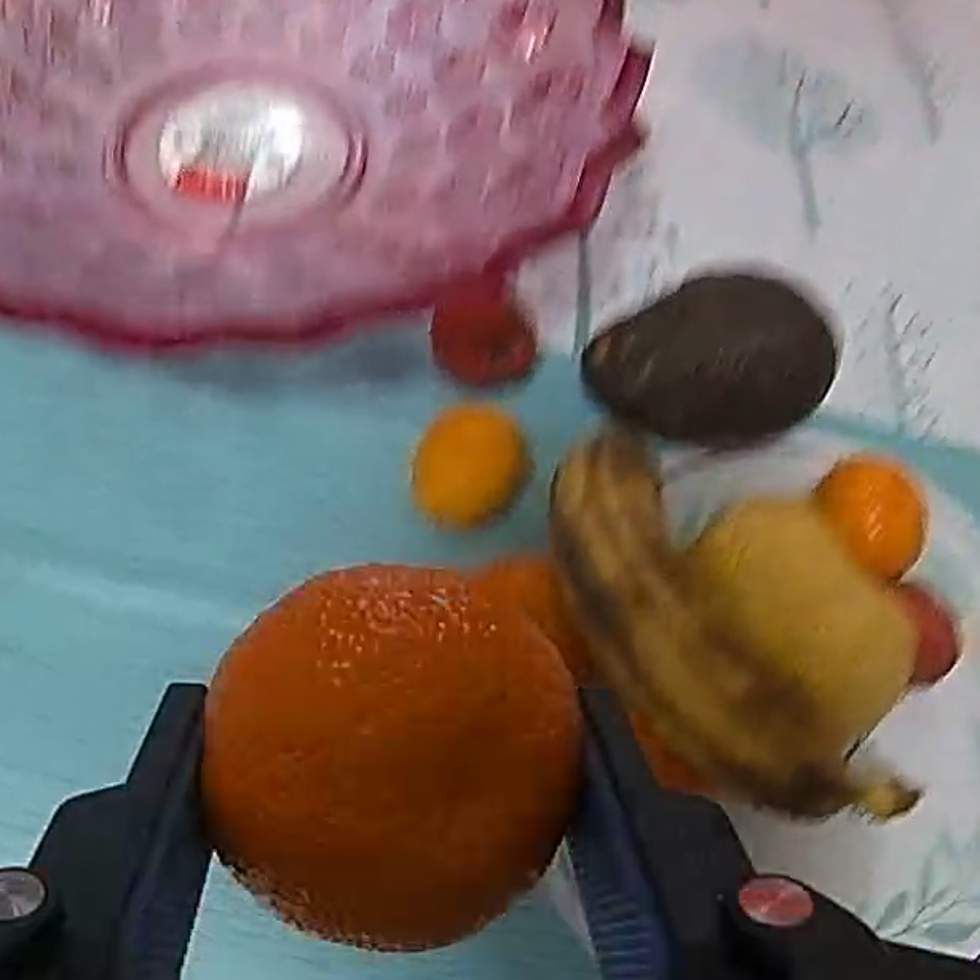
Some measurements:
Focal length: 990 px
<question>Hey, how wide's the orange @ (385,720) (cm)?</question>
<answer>4.1</answer>
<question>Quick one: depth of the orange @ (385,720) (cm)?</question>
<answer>9.7</answer>
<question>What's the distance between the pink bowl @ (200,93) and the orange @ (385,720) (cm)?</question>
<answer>33.1</answer>
